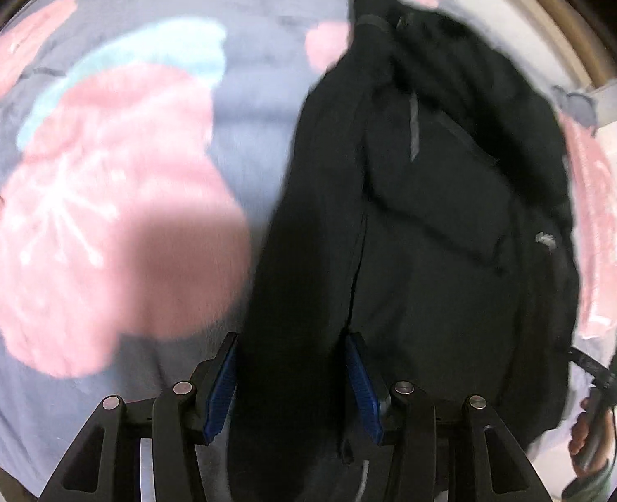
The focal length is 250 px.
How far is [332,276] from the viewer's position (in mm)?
117

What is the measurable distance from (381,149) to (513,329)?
19.4cm

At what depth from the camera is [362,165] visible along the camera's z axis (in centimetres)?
14.0

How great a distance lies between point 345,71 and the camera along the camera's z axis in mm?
156

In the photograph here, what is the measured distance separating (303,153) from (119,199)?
0.346ft

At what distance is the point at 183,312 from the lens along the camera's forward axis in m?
0.11

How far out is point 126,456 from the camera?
0.04 meters

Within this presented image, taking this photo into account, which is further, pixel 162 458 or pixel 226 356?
pixel 226 356

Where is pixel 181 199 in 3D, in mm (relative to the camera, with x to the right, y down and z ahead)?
(-67, -29, 123)

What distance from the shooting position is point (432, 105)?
192mm

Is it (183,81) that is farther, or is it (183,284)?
(183,81)

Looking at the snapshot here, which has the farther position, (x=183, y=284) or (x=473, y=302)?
(x=473, y=302)

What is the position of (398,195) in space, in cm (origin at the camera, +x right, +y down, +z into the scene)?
(5.5, -3.4, 14.7)

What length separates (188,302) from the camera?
111 mm

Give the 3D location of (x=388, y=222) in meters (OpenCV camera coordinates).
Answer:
(0.046, -0.017, 0.141)

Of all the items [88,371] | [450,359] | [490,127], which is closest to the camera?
[88,371]

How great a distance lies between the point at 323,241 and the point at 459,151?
171mm

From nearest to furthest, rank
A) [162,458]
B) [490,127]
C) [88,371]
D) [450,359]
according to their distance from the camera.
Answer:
1. [162,458]
2. [88,371]
3. [450,359]
4. [490,127]

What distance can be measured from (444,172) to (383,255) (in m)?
0.10

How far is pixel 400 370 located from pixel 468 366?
68mm

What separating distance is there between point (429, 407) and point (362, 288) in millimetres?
72

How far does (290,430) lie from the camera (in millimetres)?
95

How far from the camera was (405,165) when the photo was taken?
0.15m
